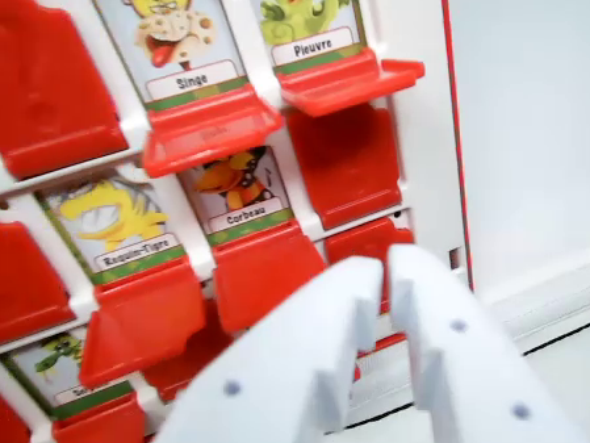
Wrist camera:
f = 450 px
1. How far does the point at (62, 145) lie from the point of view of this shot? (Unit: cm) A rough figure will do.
11 cm
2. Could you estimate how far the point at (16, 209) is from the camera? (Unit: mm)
113 mm
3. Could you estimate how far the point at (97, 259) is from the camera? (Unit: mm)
128 mm
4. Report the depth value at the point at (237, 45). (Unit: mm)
108 mm
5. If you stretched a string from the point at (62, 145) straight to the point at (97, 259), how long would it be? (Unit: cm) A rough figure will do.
3 cm
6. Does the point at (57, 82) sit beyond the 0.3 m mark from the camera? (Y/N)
N
